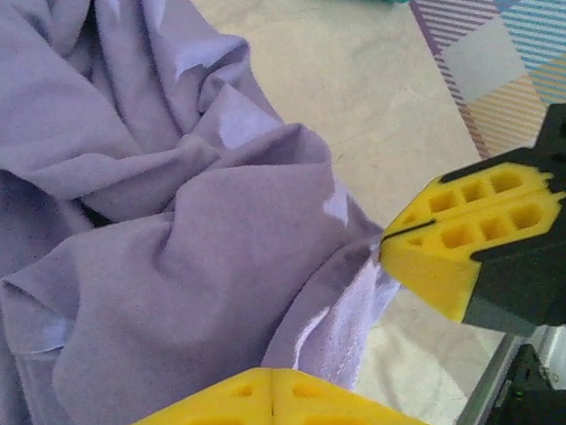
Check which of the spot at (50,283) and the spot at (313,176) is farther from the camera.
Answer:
The spot at (313,176)
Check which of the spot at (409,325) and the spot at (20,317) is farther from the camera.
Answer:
The spot at (409,325)
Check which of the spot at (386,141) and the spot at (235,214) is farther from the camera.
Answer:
The spot at (386,141)
